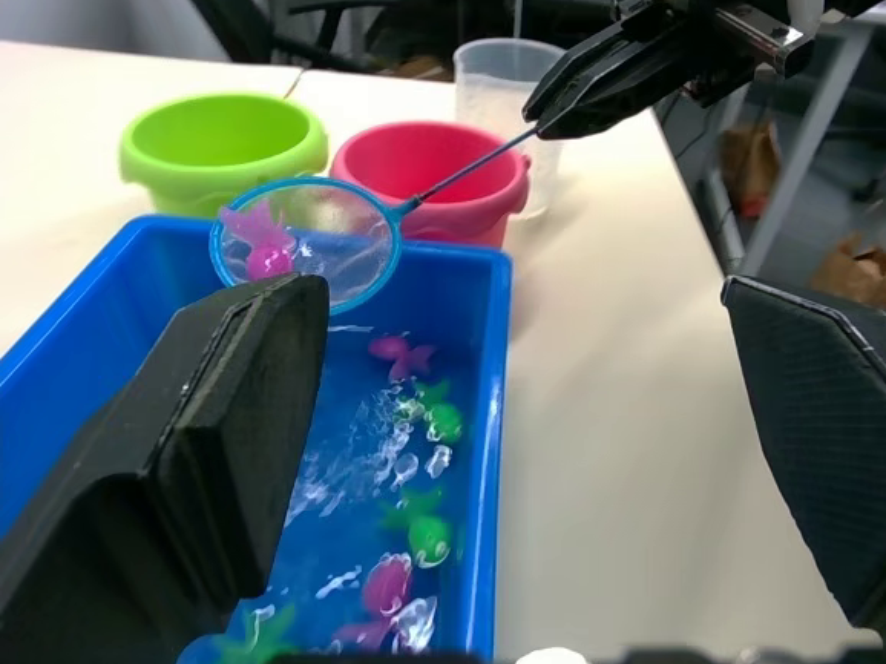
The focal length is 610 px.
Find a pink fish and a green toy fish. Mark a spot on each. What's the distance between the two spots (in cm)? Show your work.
Pink fish: at (406, 361), depth: about 30.3 cm
Green toy fish: at (431, 532), depth: about 22.9 cm
Gap across the image: about 6.4 cm
Depth gap = 30.3 - 22.9 = 7.4 cm
Straight-line distance = sqrt(gap across the image^2 + depth gap^2) = sqrt(6.4^2 + 7.4^2) = 9.8 cm
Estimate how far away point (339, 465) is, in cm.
25.6
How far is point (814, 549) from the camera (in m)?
0.07
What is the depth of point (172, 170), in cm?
30.4
